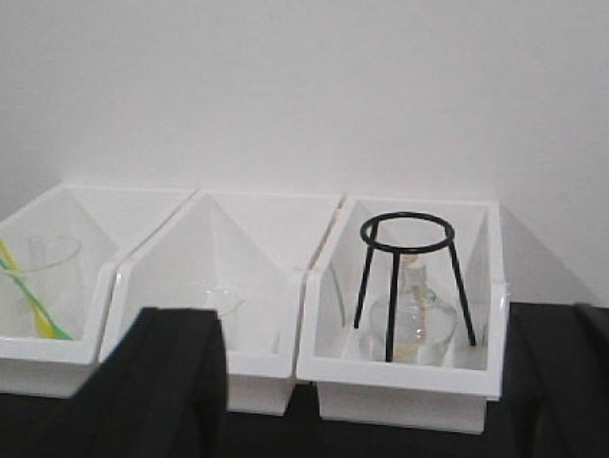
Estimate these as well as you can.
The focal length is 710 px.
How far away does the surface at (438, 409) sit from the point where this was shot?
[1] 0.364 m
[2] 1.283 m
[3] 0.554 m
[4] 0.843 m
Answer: 3
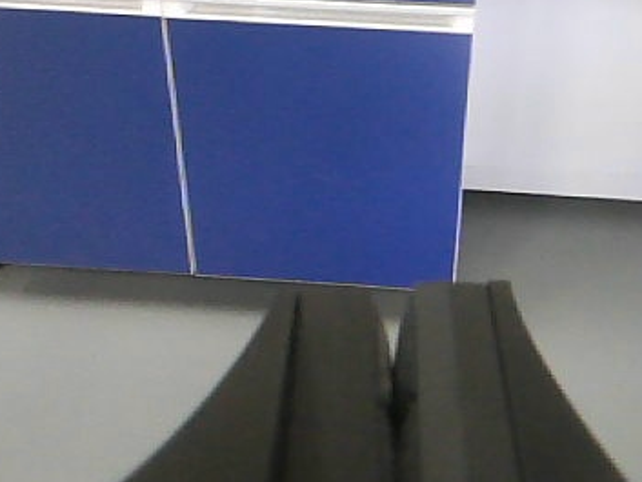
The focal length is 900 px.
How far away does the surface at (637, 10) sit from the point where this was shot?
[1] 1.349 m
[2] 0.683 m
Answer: 1
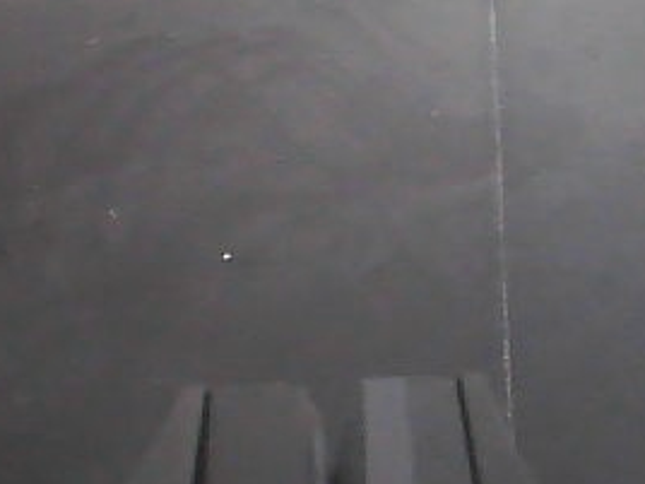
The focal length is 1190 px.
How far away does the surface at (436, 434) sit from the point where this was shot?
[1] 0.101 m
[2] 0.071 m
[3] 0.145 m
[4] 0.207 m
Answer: 1
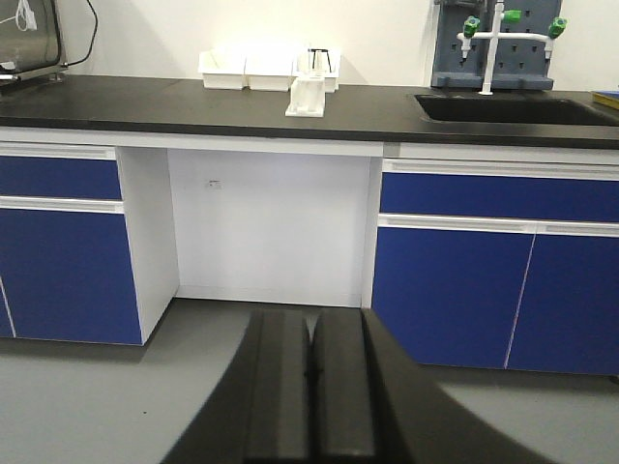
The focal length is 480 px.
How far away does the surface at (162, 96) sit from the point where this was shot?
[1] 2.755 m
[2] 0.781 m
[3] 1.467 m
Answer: 3
